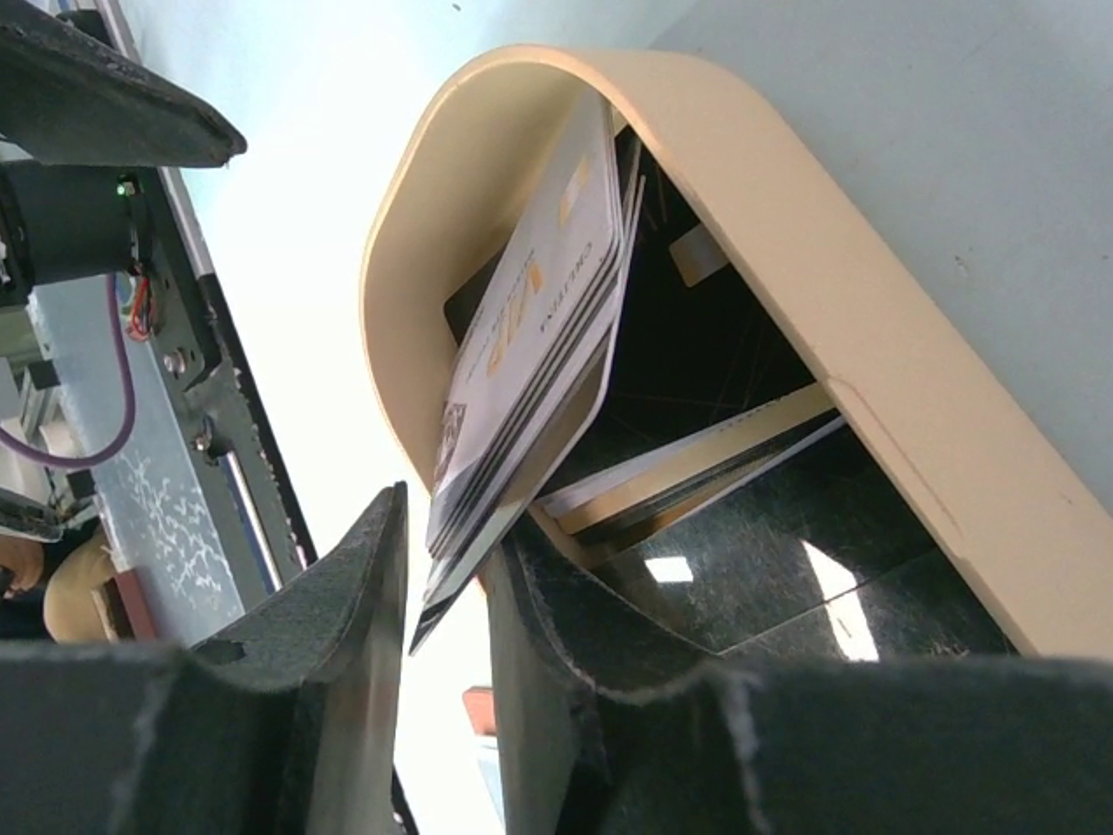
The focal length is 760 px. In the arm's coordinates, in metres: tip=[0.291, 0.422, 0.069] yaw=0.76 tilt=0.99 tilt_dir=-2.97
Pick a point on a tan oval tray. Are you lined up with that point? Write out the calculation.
Tan oval tray: pixel (1063, 580)
Where the gripper would land, going straight down: (566, 452)
Offset right in the picture: about 0.089 m
Offset up in the picture: about 0.019 m, after correcting for the viewing angle (in raw pixels, the point is below the landing spot)
Picture right, in the arm's axes = (cos(yaw), sin(yaw)) = (cos(0.76), sin(0.76)) = (0.725, 0.689)
Picture up, in the arm's axes = (-sin(yaw), cos(yaw)) = (-0.689, 0.725)
Move = offset right * picture right + offset up * picture up = 0.089 * (0.725, 0.689) + 0.019 * (-0.689, 0.725) = (0.051, 0.075) m
Goal = tip + move = (0.291, 0.422) + (0.051, 0.075) = (0.342, 0.497) m
Distance to move = sqrt(0.051^2 + 0.075^2) = 0.091 m
Lined up (within 0.02 m)? 0.091 >= 0.02, so no
